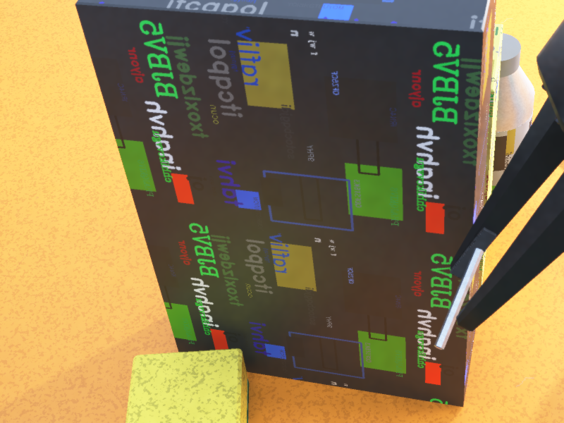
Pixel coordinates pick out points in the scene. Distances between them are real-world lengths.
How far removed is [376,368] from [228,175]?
0.16 meters

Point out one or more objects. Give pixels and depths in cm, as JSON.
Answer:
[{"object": "box", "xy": [306, 176], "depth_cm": 47.5}]

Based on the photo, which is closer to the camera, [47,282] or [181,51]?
[181,51]

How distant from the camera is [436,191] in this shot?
0.46 metres

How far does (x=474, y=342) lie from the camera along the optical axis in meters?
0.61

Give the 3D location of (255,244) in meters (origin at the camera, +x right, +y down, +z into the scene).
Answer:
(-0.014, 0.017, 0.522)

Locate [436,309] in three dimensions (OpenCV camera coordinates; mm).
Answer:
(82, 52, 522)

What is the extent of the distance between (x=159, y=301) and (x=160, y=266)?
11.0cm

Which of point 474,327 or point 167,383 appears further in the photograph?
point 167,383

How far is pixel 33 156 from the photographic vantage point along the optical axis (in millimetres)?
781

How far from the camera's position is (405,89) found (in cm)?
42.0

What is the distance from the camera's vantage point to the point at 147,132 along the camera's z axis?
0.48 metres

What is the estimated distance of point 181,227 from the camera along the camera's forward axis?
528 mm

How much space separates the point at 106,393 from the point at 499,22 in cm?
46.2

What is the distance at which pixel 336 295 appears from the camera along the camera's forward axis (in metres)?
0.54

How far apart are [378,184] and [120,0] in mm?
145

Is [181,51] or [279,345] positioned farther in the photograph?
[279,345]

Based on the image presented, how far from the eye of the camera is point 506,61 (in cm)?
61.4
